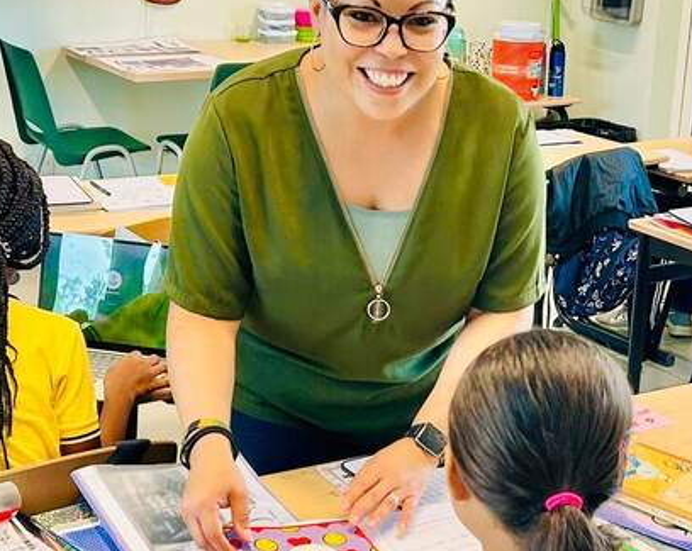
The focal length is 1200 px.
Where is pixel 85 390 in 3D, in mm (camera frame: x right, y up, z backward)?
(-417, -184, -1890)

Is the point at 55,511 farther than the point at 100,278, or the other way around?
the point at 100,278

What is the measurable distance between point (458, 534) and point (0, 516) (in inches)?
24.7

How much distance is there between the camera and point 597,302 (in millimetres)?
4132

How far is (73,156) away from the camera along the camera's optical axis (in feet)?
16.6

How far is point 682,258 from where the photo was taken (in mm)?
3661

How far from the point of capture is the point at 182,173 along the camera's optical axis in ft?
5.60

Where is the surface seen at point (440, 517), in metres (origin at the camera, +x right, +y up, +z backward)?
(0.13, -0.34, -1.67)

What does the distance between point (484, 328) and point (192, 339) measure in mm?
426

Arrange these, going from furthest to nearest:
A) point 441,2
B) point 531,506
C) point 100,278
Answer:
point 100,278, point 441,2, point 531,506

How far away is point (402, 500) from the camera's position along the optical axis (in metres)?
1.65

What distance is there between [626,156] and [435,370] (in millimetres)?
2272

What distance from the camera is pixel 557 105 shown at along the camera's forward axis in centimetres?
624

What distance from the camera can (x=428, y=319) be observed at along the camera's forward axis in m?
1.77

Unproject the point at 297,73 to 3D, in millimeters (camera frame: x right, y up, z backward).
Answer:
(-69, 283, -1706)

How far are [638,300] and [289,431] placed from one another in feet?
7.27

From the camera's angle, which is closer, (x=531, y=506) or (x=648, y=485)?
(x=531, y=506)

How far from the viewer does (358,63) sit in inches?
60.9

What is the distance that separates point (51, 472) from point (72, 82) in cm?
429

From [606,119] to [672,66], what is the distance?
1.66 ft

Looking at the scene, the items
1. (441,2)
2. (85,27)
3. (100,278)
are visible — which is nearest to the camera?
(441,2)

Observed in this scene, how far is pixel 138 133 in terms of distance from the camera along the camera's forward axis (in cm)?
596
